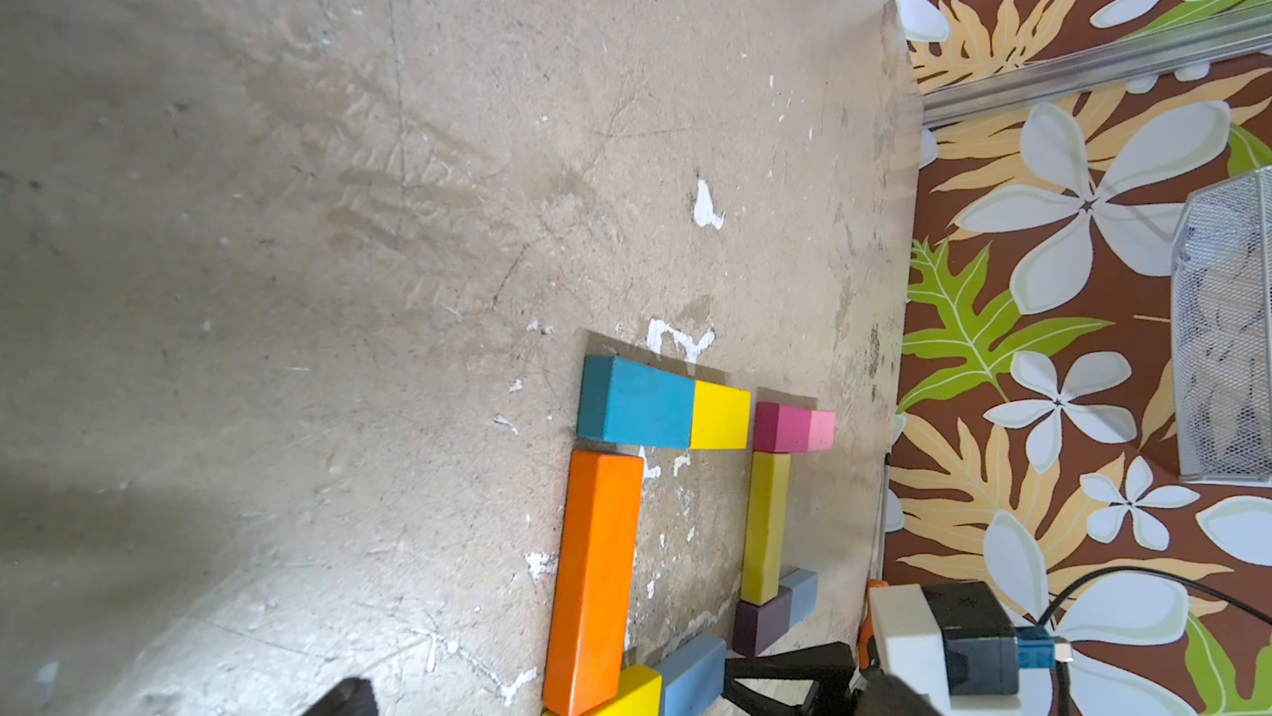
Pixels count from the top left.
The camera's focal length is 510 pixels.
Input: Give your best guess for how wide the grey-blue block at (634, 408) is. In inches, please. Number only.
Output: 1.1
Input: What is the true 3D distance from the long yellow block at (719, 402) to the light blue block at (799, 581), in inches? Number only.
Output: 7.7
